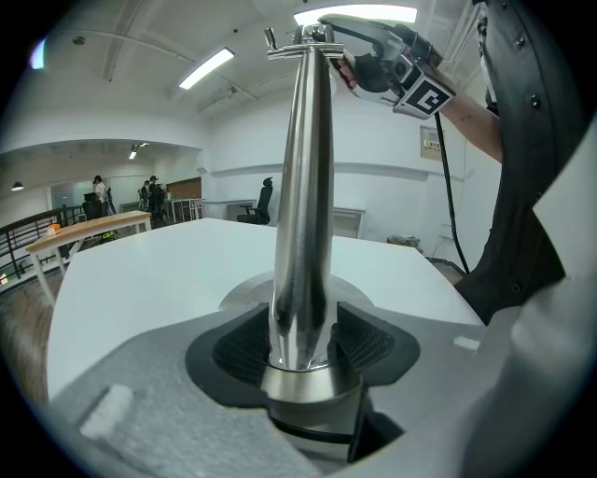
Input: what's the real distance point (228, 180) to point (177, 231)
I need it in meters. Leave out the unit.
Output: 3.26
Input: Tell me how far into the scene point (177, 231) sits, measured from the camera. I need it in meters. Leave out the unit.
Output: 0.42
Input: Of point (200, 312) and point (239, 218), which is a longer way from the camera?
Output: point (239, 218)
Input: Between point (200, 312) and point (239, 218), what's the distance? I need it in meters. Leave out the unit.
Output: 2.49
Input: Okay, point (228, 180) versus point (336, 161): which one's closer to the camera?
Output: point (336, 161)
